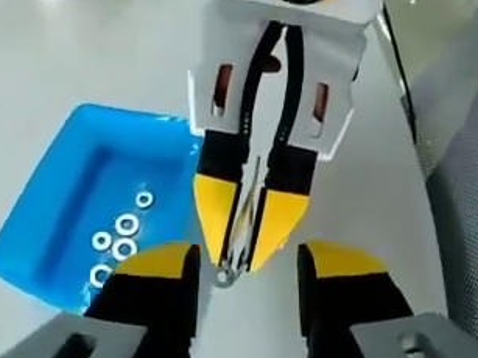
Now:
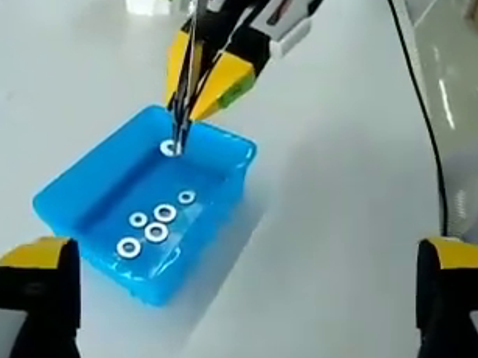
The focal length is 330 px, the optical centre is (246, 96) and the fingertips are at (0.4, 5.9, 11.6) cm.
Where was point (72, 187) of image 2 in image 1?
[23, 227]
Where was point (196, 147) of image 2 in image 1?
[139, 138]
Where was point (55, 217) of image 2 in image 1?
[14, 268]
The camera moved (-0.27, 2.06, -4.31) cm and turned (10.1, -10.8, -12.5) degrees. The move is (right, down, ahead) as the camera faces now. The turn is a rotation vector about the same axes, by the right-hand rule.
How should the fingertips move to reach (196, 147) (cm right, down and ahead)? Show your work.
Match in image 1: (139, 138)
Lens distortion: small
With the camera's turn undone = (139, 138) rotated by (-10.1, 10.8, 12.5) degrees = (189, 178)
Disparity in y = 178 - 147 = 31 px
Pixels from centre = 178 - 96 = 82 px
Depth = (focal length · move down - pixels from centre · move ahead) / disparity = (330 · 2.06 - 82 · (-4.31)) / 31 = (679.8 - (-353.42)) / 31 = 1033.22 / 31 = 33.3 cm
Right of the camera = (x - centre x) · depth / focal length = (196 - 246) · 33.3 / 330 = -5.0 cm
Down from the camera = (y - centre y) · depth / focal length = (147 - 96) · 33.3 / 330 = 5.1 cm
From the fingertips = (right, down, depth) - fingertips = (-5.0, 5.1, 33.3) - (0.4, 5.9, 11.6) = (-5.4, -0.8, 21.7) cm
Between the fingers? no
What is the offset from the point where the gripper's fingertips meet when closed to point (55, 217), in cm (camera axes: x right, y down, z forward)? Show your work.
Match in image 1: (14, 268)
Lens distortion: too large to triangulate
Estimated depth ≈ 22.1 cm
Right of the camera ≈ -15.4 cm
Down from the camera ≈ 9.8 cm
From the fingertips = (right, down, depth) - fingertips = (-15.4, 9.8, 22.1) - (0.4, 5.9, 11.6) = (-15.8, 3.9, 10.5) cm
Between the fingers? no
